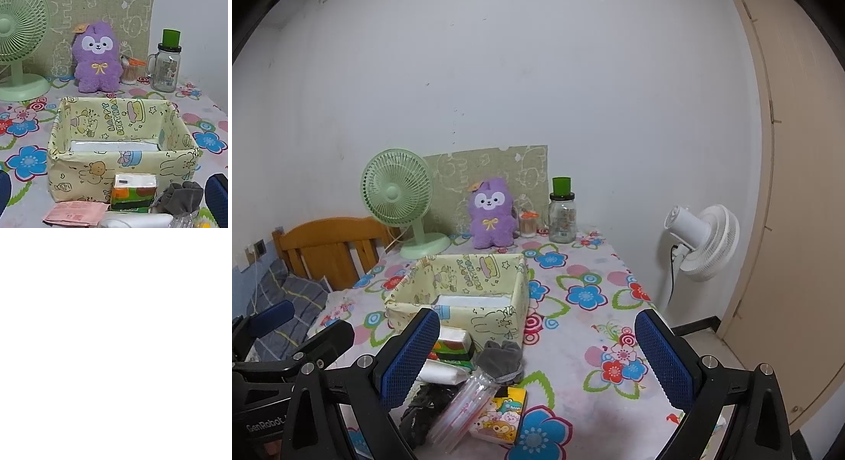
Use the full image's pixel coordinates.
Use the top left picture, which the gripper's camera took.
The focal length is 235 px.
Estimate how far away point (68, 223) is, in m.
0.26
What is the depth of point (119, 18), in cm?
72.2
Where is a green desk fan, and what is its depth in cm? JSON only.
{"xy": [7, 37], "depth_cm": 48.3}
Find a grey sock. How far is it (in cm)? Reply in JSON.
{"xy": [181, 197], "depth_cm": 26.8}
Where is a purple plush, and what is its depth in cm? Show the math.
Pixel: (97, 58)
Endpoints: (75, 60), (119, 55)
Size in the image = √((119 - 75)² + (60 - 55)²) = 44 px
Actual size ≈ 12.9 cm
Depth = focal length · actual size / size in the image = 235 · 12.9 / 44 = 68.9 cm
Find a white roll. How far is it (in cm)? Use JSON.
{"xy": [135, 224], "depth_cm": 21.0}
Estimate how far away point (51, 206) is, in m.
0.31
